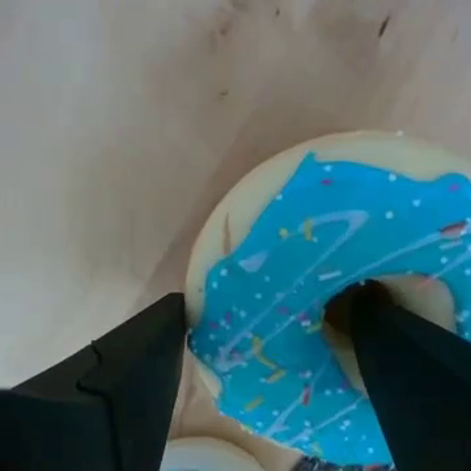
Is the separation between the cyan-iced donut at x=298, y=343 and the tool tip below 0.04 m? yes
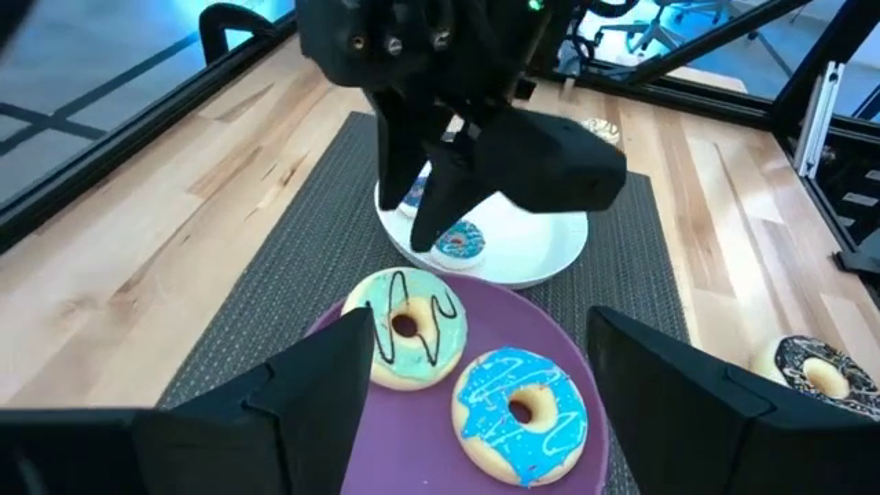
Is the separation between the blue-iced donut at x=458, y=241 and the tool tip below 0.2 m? no
